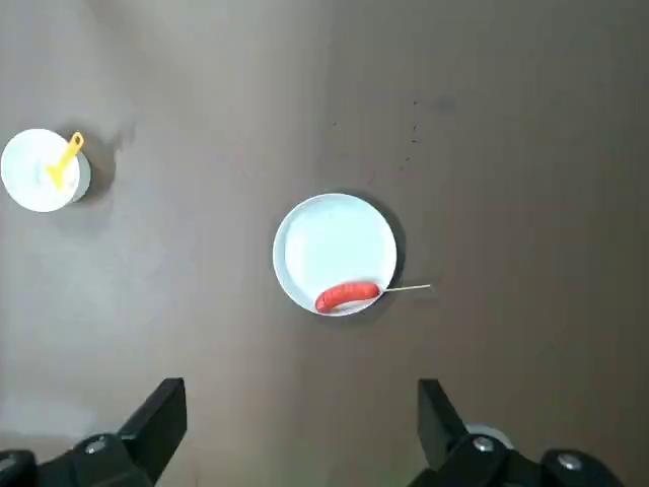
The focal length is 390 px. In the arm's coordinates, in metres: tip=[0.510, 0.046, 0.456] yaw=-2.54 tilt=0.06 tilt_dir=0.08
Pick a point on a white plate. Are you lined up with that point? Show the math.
White plate: pixel (335, 238)
Going straight down, the gripper lands at: (336, 255)
Offset right in the image ≈ -0.003 m
Offset up in the image ≈ 0.026 m
Image right, in the arm's axes = (cos(yaw), sin(yaw)) = (cos(-2.54), sin(-2.54)) = (-0.824, -0.566)
Image up, in the arm's axes = (-sin(yaw), cos(yaw)) = (0.566, -0.824)
Move = offset right × image right + offset up × image up = -0.003 × (-0.824, -0.566) + 0.026 × (0.566, -0.824) = (0.017, -0.020) m
Target = tip + move = (0.510, 0.046) + (0.017, -0.020) = (0.527, 0.026) m
Length of the move = √(0.017² + (-0.020)²) = 0.026 m
Lined up (within 0.02 m)? 0.026 ≥ 0.02, so no
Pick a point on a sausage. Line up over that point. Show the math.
Sausage: pixel (361, 289)
Going straight down, the gripper lands at: (336, 255)
Offset right in the image ≈ 0.037 m
Offset up in the image ≈ -0.047 m
Image right, in the arm's axes = (cos(yaw), sin(yaw)) = (cos(-2.54), sin(-2.54)) = (-0.824, -0.566)
Image up, in the arm's axes = (-sin(yaw), cos(yaw)) = (0.566, -0.824)
Move = offset right × image right + offset up × image up = 0.037 × (-0.824, -0.566) + (-0.047) × (0.566, -0.824) = (-0.057, 0.018) m
Target = tip + move = (0.510, 0.046) + (-0.057, 0.018) = (0.453, 0.064) m
Length of the move = √((-0.057)² + 0.018²) = 0.060 m
Lined up already (within 0.02 m)? 0.060 ≥ 0.02, so no
